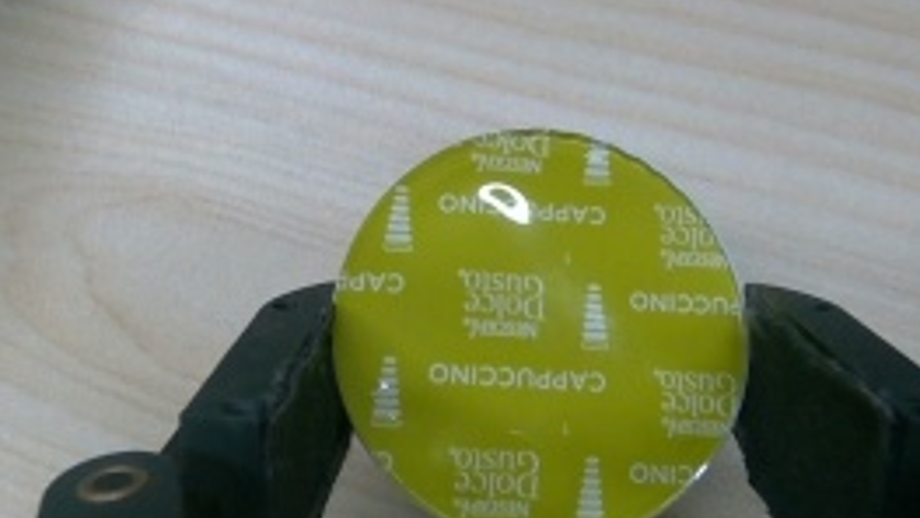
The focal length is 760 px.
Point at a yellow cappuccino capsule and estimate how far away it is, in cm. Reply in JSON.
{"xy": [540, 344], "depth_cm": 8.4}
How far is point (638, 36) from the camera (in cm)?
15.3
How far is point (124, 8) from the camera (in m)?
0.155
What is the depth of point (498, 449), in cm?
8.4
